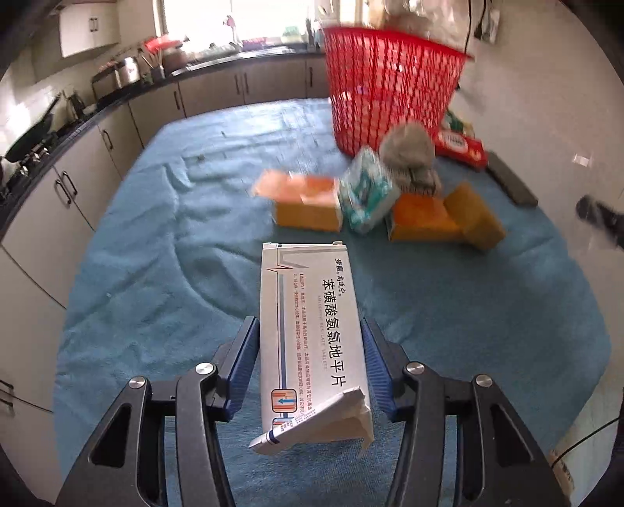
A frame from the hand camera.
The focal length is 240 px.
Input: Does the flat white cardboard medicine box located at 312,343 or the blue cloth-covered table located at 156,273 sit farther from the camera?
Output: the blue cloth-covered table
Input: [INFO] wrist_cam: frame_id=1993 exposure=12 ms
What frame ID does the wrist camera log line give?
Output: The log line gives a frame ID of 1993.
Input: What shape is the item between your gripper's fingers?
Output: It is a long, flat rectangular shape with a torn flap at the near end.
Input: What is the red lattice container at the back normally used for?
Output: Holding and carrying things.
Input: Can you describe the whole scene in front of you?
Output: A table covered with a blue cloth stands in a kitchen, with a white box with Chinese writing on it between my gripper's fingers. Further back on the table are orange boxes, some small packages and a red plastic basket. Pale cabinets with a dark countertop run along the left and back, below a bright window.
